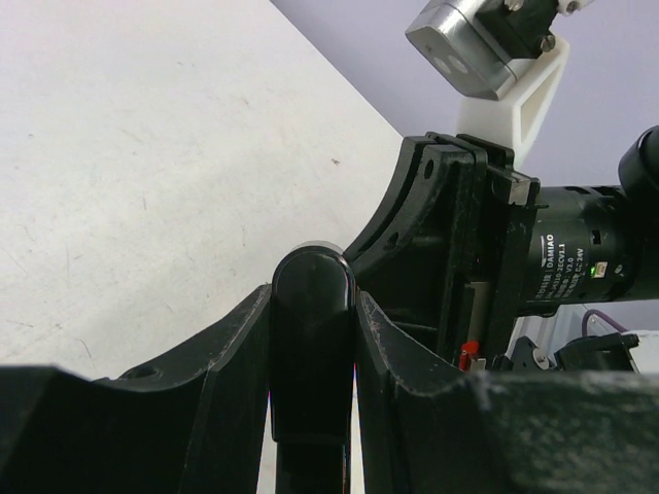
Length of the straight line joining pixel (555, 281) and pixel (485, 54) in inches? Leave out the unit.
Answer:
3.8
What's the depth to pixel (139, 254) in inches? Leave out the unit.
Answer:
13.9
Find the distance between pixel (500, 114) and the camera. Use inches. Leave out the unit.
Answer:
6.1
